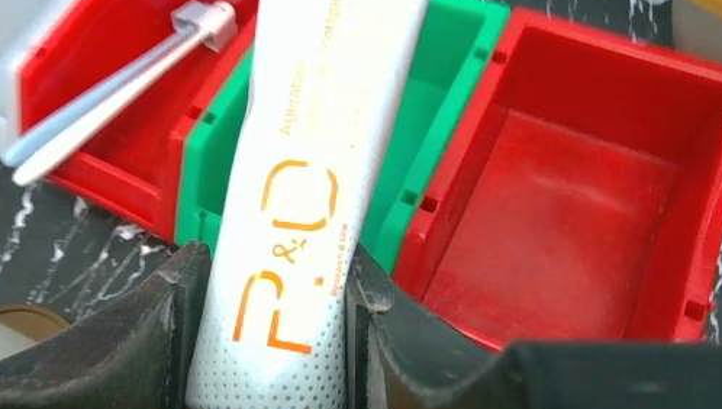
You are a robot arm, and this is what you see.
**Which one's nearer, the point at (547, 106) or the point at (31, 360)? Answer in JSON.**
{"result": "point at (31, 360)"}

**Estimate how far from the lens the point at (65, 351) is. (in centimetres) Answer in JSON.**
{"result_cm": 7.8}

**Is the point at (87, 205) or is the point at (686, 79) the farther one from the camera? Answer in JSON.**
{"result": "point at (87, 205)"}

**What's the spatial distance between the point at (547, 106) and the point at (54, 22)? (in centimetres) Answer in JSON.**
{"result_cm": 29.6}

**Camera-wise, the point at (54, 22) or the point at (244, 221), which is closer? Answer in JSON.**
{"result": "point at (244, 221)"}

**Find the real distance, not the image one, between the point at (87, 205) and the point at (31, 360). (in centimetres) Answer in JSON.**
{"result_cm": 34.5}

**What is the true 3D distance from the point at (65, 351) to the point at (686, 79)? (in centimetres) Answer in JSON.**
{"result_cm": 31.2}

